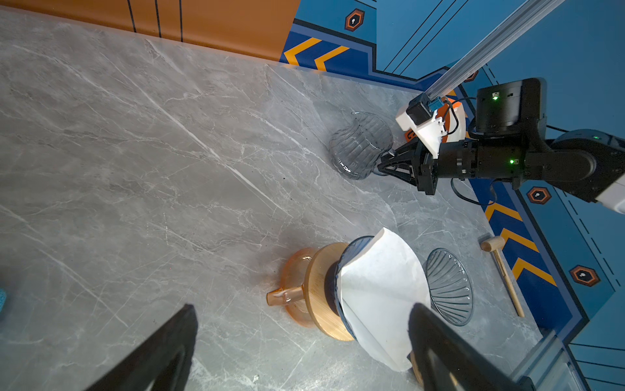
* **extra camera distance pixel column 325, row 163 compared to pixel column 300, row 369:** 149mm
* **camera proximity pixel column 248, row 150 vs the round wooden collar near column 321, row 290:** The round wooden collar near column 321, row 290
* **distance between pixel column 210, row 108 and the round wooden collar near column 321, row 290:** 326mm
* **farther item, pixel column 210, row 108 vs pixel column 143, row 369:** Pixel column 210, row 108
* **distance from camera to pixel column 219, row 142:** 361mm
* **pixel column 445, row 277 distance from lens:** 396mm
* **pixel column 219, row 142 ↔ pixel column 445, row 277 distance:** 455mm
